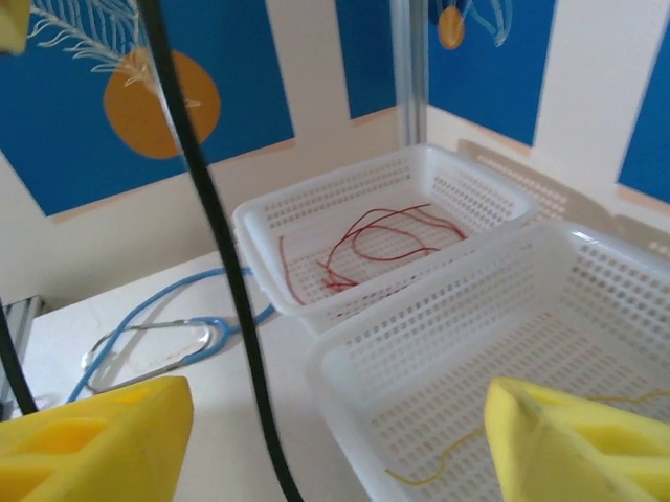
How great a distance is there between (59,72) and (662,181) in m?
0.734

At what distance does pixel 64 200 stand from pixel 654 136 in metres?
0.765

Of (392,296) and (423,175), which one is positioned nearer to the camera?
(392,296)

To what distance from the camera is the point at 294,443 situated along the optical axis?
416 millimetres

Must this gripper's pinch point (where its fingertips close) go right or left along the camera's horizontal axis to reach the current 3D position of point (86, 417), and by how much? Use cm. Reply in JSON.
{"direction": "left", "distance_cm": 4.5}

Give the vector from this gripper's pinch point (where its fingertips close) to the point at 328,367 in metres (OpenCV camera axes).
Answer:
(-0.006, 0.073, 0.282)

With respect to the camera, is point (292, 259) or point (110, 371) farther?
point (292, 259)

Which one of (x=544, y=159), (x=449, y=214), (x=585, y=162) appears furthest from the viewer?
(x=449, y=214)

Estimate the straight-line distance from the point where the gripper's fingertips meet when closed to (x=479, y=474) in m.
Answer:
0.340

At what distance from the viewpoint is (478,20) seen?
0.572 m

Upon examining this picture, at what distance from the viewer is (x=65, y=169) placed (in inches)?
23.55

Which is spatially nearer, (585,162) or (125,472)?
(125,472)

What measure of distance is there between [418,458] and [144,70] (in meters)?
0.600

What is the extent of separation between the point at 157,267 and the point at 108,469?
0.733 m

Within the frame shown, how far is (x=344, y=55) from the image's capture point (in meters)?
0.685

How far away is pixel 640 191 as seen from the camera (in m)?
0.452

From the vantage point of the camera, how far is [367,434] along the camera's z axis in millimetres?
407

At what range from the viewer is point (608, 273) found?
0.431 m

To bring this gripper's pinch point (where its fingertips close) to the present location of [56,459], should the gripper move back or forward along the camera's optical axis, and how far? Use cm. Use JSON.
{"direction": "back", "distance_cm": 3.3}

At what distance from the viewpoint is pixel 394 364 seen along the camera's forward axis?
429 millimetres

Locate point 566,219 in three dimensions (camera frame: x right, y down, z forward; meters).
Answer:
(0.319, -0.044, 0.557)

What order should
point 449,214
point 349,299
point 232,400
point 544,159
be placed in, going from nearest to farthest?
1. point 349,299
2. point 232,400
3. point 544,159
4. point 449,214

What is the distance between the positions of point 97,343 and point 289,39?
531 mm

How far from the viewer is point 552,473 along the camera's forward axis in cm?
6.7

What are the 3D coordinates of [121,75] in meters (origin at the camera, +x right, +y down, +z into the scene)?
(-0.294, -0.245, 0.569)

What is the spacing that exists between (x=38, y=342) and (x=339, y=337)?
0.482 meters

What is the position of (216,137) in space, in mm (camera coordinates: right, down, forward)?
(-189, -184, 666)
